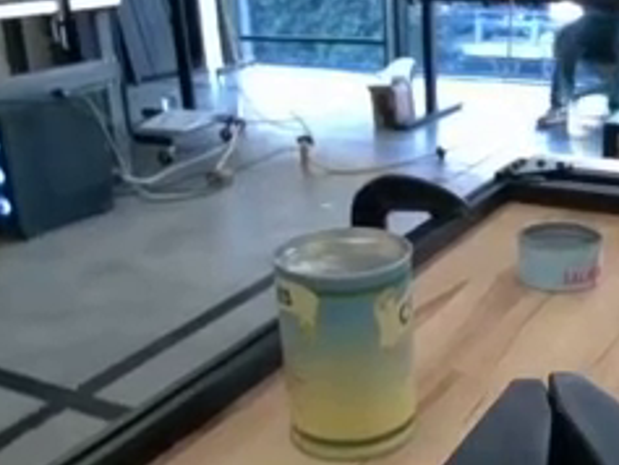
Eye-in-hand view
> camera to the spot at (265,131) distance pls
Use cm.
Approximately 476.7 centimetres.
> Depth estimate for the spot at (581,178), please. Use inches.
Approximately 31.9 inches.
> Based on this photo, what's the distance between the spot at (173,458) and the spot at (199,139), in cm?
Approximately 414.3 centimetres.
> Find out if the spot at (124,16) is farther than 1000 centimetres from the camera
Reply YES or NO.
NO.
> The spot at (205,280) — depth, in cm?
Approximately 293.7 centimetres.
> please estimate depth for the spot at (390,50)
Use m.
Approximately 5.206 metres.
